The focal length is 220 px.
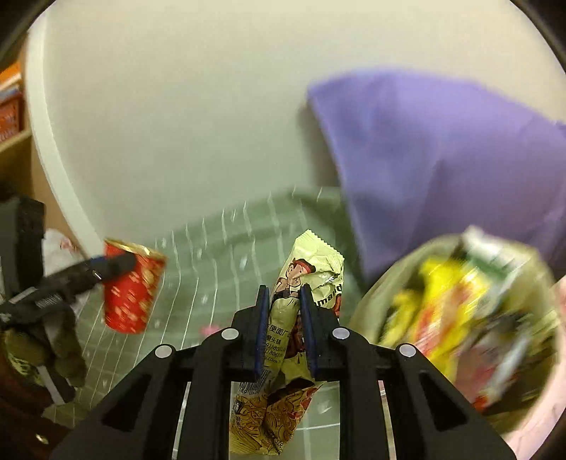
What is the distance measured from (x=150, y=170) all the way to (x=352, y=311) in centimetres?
43.9

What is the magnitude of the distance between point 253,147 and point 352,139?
17.0cm

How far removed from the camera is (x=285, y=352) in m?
0.110

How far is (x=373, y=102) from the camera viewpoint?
0.841 ft

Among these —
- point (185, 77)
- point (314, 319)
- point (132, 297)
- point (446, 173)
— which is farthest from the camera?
point (185, 77)

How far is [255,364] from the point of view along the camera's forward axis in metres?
0.064

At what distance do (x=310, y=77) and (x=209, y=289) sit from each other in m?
0.422

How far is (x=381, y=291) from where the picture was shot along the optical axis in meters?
0.186

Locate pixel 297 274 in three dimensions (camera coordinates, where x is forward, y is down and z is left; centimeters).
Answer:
(12.7, 2.2, -0.8)

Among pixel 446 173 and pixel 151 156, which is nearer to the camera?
pixel 446 173

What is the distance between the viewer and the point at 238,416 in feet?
0.315

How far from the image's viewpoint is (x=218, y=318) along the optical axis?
1.103 feet

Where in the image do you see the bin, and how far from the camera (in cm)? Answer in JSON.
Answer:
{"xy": [375, 300], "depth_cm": 18.1}

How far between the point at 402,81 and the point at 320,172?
22.7 centimetres

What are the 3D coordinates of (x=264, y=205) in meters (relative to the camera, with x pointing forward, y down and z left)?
(0.383, -0.055, 0.034)

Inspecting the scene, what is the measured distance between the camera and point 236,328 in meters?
0.079

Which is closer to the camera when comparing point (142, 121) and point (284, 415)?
point (284, 415)

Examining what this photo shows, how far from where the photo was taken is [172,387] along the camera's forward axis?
0.051 m
